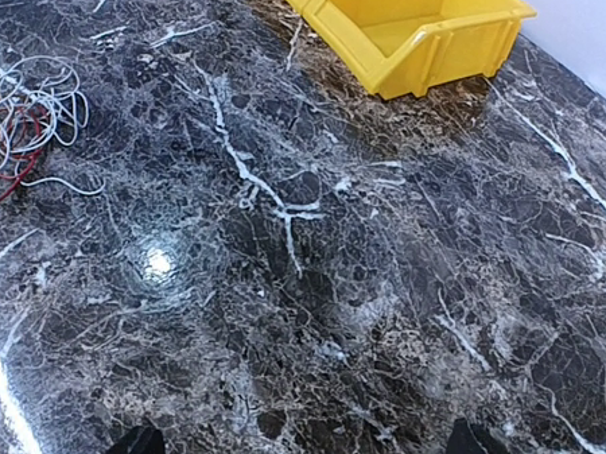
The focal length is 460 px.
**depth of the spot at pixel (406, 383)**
I'd estimate 25.3 centimeters.

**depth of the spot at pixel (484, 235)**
I'd estimate 31.1 centimeters.

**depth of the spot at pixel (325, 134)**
I'd estimate 35.2 centimeters.

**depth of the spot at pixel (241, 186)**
I'd estimate 32.0 centimeters.

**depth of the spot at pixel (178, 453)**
I'd estimate 22.3 centimeters.

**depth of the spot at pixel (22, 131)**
I'd estimate 33.5 centimeters.

